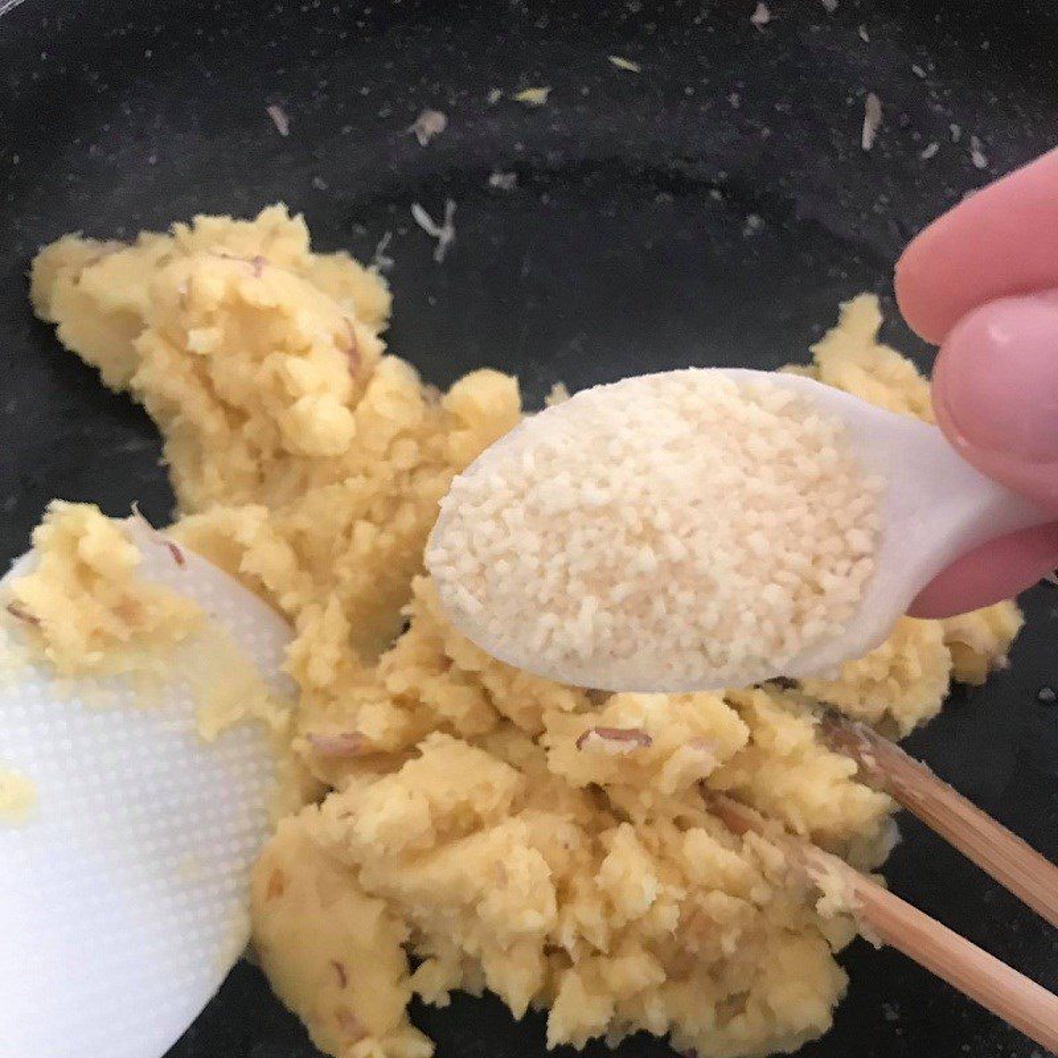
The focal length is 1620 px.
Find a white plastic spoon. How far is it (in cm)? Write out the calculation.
Position in the image: (903, 554)
Opposite edges: (443, 597), (1041, 512)
Size in the image = sqrt((1041 - 443)^2 + (597 - 512)^2) = 604 px
True size ≈ 6.0 cm
Depth = focal length * true size / size in the image = 1620 * 6.0 / 604 = 16.1 cm
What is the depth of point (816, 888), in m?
0.19
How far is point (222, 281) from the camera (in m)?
0.21
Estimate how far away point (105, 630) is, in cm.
20.4
